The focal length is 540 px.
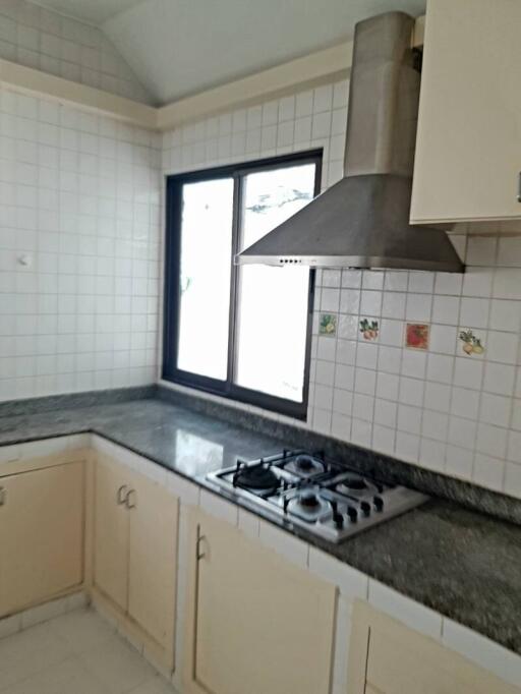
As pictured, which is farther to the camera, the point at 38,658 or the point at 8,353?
the point at 8,353

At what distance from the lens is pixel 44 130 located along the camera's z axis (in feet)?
8.08

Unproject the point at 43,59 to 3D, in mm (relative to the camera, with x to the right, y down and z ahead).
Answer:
(-975, -1290, 2420)

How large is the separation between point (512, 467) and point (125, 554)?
1504 millimetres

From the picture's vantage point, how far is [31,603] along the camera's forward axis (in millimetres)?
2254

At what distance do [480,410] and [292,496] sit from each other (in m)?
0.65

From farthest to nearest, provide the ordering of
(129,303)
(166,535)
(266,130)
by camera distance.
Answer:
(129,303) → (266,130) → (166,535)

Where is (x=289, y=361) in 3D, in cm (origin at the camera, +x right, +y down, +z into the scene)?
(13, 7, 241)

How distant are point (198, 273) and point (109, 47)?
1.17 metres

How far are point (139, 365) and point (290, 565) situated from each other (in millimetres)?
1721

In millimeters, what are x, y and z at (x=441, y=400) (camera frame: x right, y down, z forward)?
(600, 177, 1790)

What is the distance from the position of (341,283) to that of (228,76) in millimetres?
1127

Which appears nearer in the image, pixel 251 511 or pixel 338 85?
pixel 251 511

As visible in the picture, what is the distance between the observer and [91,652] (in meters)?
2.15

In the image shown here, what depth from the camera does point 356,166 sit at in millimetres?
1655

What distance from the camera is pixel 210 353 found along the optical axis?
2.83m

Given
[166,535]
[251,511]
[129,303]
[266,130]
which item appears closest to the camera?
[251,511]

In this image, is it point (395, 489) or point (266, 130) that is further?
point (266, 130)

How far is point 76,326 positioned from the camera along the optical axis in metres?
2.68

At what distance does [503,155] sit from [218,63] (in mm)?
1628

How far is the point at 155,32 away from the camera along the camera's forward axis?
2.44 metres

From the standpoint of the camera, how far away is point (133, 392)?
2938mm

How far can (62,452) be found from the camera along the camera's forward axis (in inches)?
89.6
